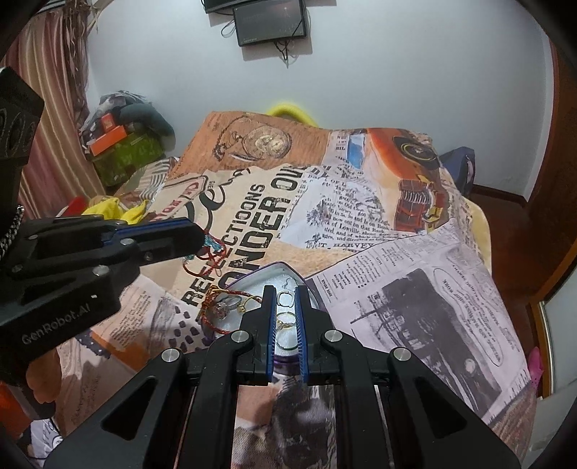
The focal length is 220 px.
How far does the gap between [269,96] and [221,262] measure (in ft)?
4.247

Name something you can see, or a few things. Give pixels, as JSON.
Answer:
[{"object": "small squarish ring", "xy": [285, 298]}, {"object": "striped curtain", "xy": [47, 119]}, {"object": "beaded bracelet", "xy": [207, 252]}, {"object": "dark screen", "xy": [271, 21]}]

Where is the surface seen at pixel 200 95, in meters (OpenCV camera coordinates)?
(-0.554, -0.988, 1.230)

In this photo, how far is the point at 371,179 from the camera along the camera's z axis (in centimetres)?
46.7

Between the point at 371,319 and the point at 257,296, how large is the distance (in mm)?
107

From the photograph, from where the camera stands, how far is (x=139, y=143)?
1287 millimetres

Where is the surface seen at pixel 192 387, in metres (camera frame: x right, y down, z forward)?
(-0.032, 0.054, 0.063)

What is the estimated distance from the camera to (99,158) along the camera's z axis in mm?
1129

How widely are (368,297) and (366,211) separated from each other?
0.150m

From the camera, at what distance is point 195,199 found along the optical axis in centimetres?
34.8

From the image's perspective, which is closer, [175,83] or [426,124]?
[426,124]

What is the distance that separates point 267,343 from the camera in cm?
7.9

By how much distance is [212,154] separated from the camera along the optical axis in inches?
21.83

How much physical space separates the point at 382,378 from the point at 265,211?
27.2 centimetres

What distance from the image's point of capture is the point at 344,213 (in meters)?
0.302

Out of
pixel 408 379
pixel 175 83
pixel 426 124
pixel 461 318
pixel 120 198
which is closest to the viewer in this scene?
pixel 408 379

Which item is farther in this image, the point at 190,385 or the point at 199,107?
the point at 199,107

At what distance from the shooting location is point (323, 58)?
94.6 cm
